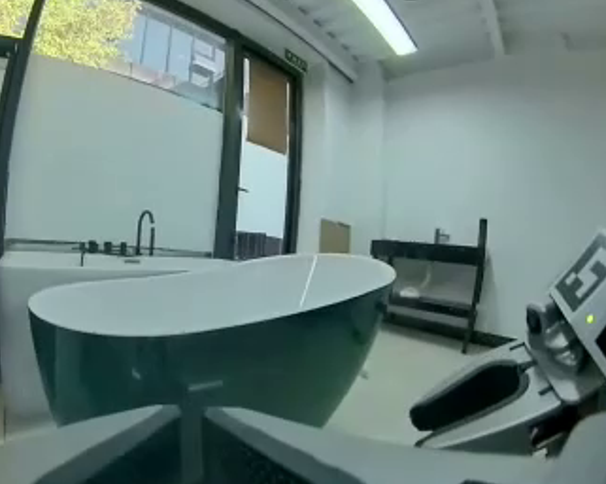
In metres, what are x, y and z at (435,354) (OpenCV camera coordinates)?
(1.719, 1.354, 3.551)

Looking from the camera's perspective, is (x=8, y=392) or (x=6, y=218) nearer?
(x=8, y=392)

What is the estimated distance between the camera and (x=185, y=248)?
10.094ft

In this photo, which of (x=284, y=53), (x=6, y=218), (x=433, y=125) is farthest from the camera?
(x=433, y=125)

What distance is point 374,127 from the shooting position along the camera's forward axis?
16.509ft

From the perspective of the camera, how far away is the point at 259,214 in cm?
404.8

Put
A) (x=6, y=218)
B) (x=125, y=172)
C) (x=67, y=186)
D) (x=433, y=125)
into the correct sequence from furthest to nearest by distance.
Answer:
(x=433, y=125), (x=125, y=172), (x=67, y=186), (x=6, y=218)

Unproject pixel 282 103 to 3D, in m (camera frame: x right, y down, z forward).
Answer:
(-0.234, -2.204, 4.404)

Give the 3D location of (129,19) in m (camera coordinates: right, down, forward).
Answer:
(-1.704, -2.587, 2.351)

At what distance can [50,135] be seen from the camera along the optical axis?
1.798 m

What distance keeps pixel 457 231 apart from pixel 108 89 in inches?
200.36

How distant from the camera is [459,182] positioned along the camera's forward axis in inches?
180.93

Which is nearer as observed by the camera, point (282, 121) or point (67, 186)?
point (67, 186)

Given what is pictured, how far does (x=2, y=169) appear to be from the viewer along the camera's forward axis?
56.68 inches

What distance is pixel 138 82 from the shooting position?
2510 millimetres

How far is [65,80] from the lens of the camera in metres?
1.864

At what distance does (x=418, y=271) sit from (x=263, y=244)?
8.174ft

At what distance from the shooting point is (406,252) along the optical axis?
4216 mm

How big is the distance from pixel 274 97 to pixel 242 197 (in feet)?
5.789

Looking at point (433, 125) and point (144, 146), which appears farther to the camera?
point (433, 125)

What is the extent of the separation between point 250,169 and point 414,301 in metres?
2.970

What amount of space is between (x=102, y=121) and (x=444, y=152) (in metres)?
4.906

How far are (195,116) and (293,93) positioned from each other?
2.085 meters
